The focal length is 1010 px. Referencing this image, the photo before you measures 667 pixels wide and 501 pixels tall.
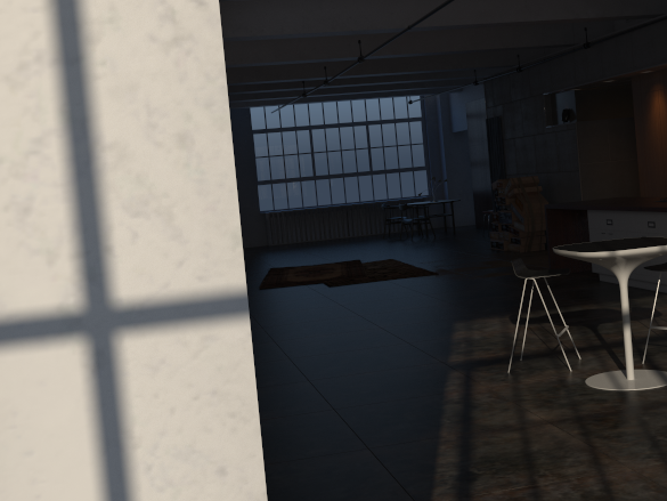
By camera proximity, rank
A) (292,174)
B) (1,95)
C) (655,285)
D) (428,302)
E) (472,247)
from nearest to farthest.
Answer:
(1,95)
(655,285)
(428,302)
(472,247)
(292,174)

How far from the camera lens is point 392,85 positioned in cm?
2299

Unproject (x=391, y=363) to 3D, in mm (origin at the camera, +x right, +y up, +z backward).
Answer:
(487, -937, -8403)

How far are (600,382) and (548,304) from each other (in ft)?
13.3

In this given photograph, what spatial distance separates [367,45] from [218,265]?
1506cm

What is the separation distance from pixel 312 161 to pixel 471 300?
15.1m

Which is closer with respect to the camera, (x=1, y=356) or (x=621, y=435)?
(x=1, y=356)

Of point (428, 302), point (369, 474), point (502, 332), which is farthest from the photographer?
point (428, 302)

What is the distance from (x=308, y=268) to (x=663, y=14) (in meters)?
7.40

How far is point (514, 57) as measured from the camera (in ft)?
64.0

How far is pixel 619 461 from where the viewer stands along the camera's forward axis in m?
5.11

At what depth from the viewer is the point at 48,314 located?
1395mm

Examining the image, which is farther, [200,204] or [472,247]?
[472,247]

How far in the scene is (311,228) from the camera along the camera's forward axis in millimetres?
26222

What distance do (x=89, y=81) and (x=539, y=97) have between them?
17.0 m

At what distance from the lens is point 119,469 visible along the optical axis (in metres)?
1.42

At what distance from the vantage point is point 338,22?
1310 cm

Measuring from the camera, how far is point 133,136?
55.2 inches

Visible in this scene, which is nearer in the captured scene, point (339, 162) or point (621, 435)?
point (621, 435)

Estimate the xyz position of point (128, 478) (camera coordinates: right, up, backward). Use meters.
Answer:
(-0.28, -0.31, -1.43)

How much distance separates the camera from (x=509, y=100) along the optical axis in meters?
19.2

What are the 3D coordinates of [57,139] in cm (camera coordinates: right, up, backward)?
(-37, 15, -138)

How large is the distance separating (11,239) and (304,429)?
5230mm
